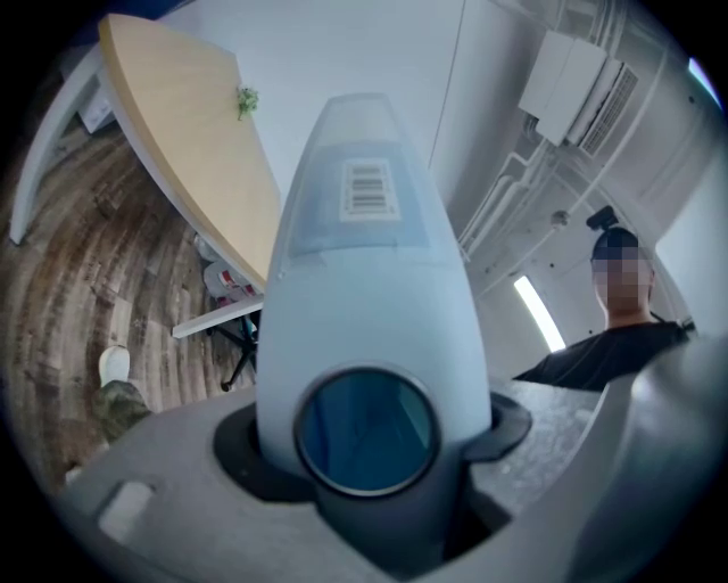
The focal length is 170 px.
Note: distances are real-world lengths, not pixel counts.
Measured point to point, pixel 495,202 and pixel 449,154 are 0.73m apart.
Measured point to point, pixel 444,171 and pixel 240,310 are 2.28m apart.
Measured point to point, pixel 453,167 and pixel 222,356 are 2.92m apart.
